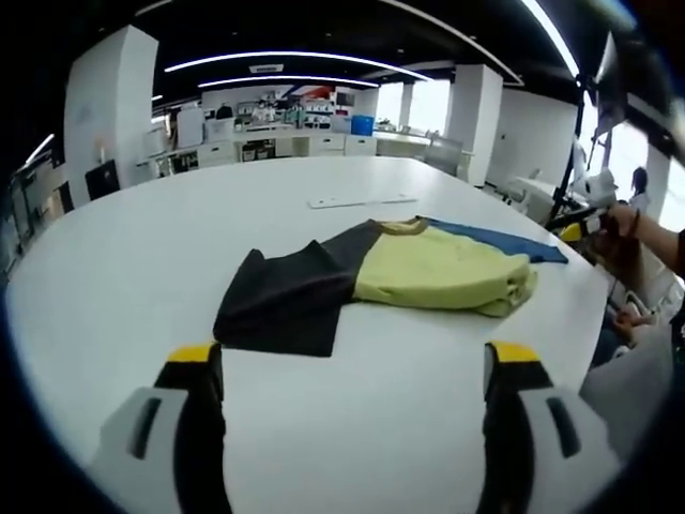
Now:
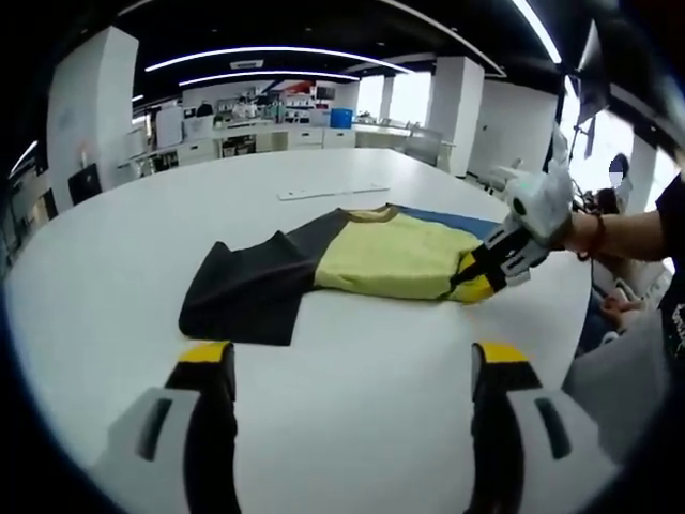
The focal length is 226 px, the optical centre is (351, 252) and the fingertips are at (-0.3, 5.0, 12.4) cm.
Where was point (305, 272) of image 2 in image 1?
[345, 284]
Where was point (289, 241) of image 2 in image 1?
[325, 251]
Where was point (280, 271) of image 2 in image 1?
[319, 282]
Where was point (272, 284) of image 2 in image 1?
[311, 295]
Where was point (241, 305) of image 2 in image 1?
[279, 316]
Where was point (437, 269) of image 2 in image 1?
[468, 282]
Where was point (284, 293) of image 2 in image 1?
[322, 305]
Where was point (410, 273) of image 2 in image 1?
[444, 286]
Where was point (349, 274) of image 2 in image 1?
[387, 287]
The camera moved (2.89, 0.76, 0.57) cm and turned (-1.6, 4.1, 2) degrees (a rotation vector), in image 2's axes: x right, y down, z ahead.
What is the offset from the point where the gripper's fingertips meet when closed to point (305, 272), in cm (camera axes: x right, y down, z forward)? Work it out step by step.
Same point in image 1: (345, 284)
Lens distortion: small
Without the rotation = (345, 284) rotated by (1.6, -4.1, -2) degrees = (330, 278)
Disparity in x = 330 − 305 = 25 px
Pixels from centre = 330 − 351 = -21 px
Depth = (focal length × move right − pixels from centre × move ahead) ÷ disparity = (226 × 2.89 − (-21) × 0.57) ÷ 25 = (653.14 − (-11.97)) ÷ 25 = 665.11 ÷ 25 = 26.6 cm
Right of the camera ≈ -5.6 cm
Down from the camera ≈ 2.4 cm
From the fingertips = (right, down, depth) − fingertips = (-5.6, 2.4, 26.6) − (-0.3, 5.0, 12.4) = (-5.3, -2.6, 14.2) cm
Between the fingers? no
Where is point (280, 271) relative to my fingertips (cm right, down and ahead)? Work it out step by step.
Same point in image 1: (319, 282)
Lens distortion: too large to triangulate
Depth by eye ≈ 26.2 cm
Right of the camera ≈ -8.6 cm
Down from the camera ≈ 2.3 cm
From the fingertips = (right, down, depth) − fingertips = (-8.6, 2.3, 26.2) − (-0.3, 5.0, 12.4) = (-8.3, -2.7, 13.8) cm
Between the fingers? no
